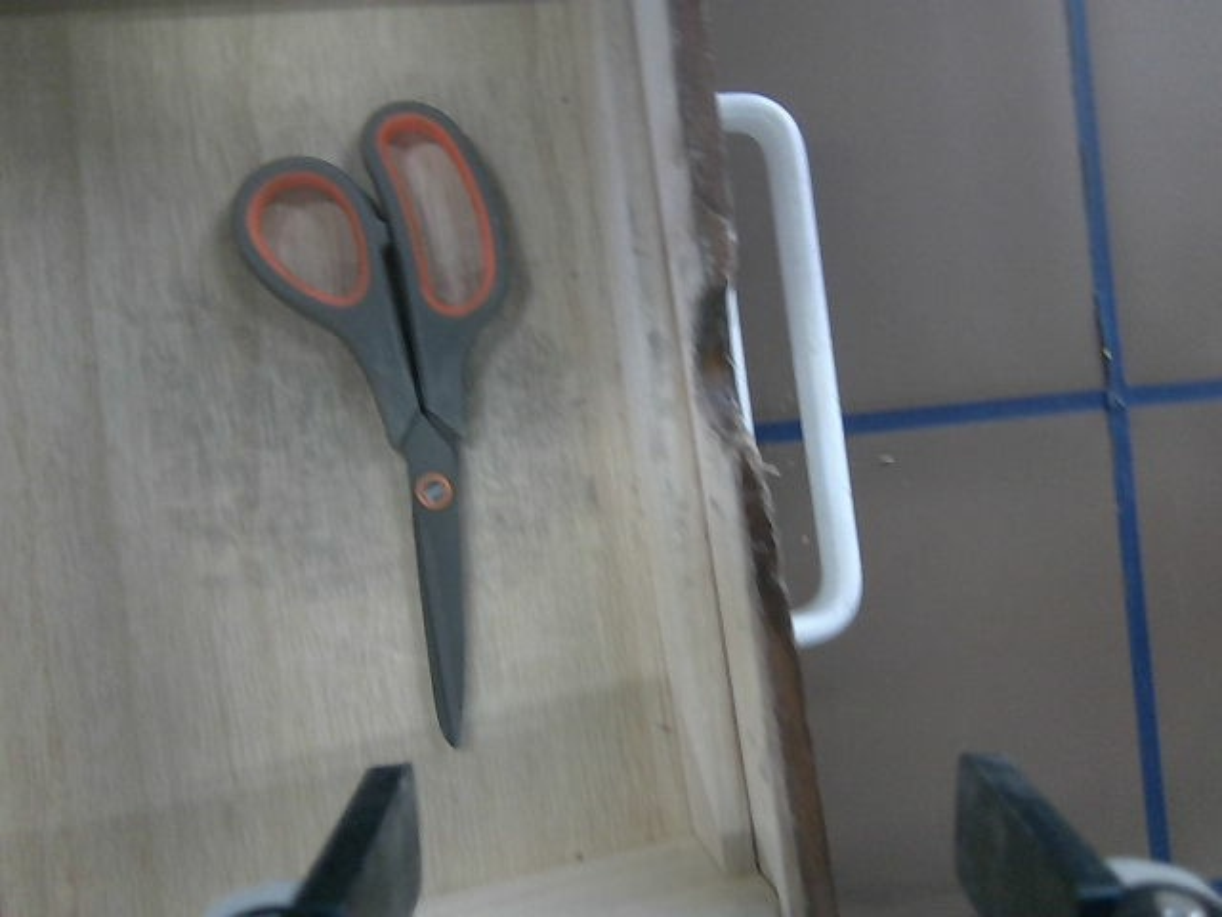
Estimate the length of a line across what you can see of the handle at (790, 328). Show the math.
Actual span ≈ 16.1 cm
Opposite edges: (757, 96), (835, 635)
Apparent span = sqrt((835 - 757)^2 + (635 - 96)^2) = 545 px
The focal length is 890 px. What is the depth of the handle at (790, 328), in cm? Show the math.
Depth = focal length * actual span / apparent span = 890 * 16.1 / 545 = 26.3 cm
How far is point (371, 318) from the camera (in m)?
0.27
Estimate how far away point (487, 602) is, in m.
0.28
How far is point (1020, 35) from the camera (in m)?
0.41
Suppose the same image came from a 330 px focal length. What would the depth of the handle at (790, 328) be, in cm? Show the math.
Depth = focal length * actual span / apparent span = 330 * 16.1 / 545 = 9.7 cm
